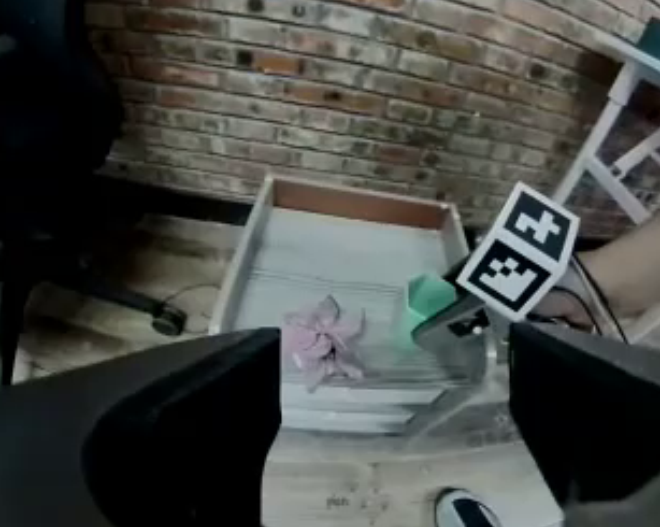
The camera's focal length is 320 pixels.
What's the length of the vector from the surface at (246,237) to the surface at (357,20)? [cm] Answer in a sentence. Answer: Measured in 3D, the distance from the surface at (246,237) to the surface at (357,20) is 47.1cm.
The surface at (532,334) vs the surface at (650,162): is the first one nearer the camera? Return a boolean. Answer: true
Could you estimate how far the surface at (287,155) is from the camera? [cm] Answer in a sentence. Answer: The surface at (287,155) lies at roughly 79.7cm from the camera.
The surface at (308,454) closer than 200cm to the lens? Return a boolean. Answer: true
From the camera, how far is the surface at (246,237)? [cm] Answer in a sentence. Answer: The camera sees the surface at (246,237) at a depth of 44.3cm.
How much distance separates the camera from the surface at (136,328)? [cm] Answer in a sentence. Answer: From where the picture was taken, the surface at (136,328) is about 75.3cm away.
